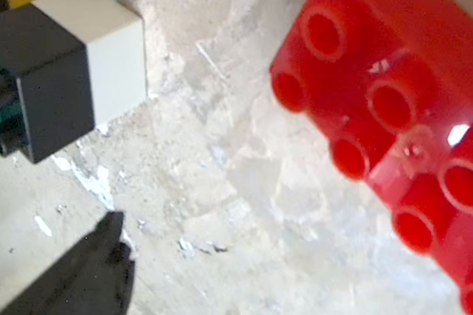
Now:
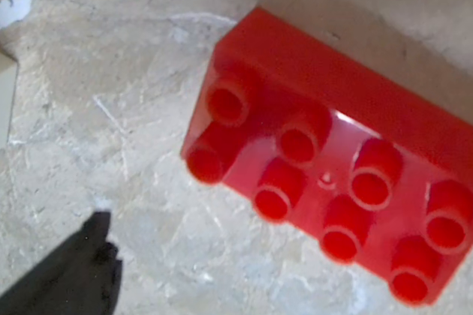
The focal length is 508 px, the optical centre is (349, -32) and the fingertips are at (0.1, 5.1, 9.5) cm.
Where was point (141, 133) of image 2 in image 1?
[235, 76]
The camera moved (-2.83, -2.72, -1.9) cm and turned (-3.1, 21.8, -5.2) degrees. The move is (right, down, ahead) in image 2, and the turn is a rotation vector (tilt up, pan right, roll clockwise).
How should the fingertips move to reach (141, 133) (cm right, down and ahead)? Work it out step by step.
Same point in image 1: (235, 76)
Lens distortion: small
Without the rotation = (235, 76) rotated by (3.1, -21.8, 5.2) degrees = (-7, 42)
Disparity in x = -7 - 141 = -148 px
Pixels from centre = -7 - 349 = -356 px
Depth = (focal length * move right - pixels from centre * move ahead) / disparity = (508 * (-2.83) - (-356) * (-1.9)) / (-148) = (-1437.64 - 676.4) / (-148) = -2114.04 / (-148) = 14.3 cm
Right of the camera: about -5.9 cm
Down from the camera: about 4.3 cm
Offset = (right, down, depth) - fingertips = (-5.9, 4.3, 14.3) - (0.1, 5.1, 9.5) = (-6.0, -0.8, 4.8) cm
Between the fingers? no
